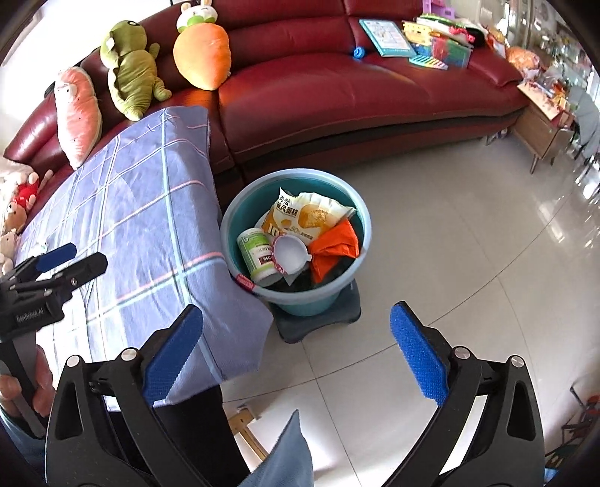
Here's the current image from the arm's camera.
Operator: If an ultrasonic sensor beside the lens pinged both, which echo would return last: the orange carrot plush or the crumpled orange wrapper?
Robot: the orange carrot plush
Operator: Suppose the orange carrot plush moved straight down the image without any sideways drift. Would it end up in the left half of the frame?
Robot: yes
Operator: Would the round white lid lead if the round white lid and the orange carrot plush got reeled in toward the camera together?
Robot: yes
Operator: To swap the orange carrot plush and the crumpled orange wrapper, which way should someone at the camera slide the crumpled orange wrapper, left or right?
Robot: left
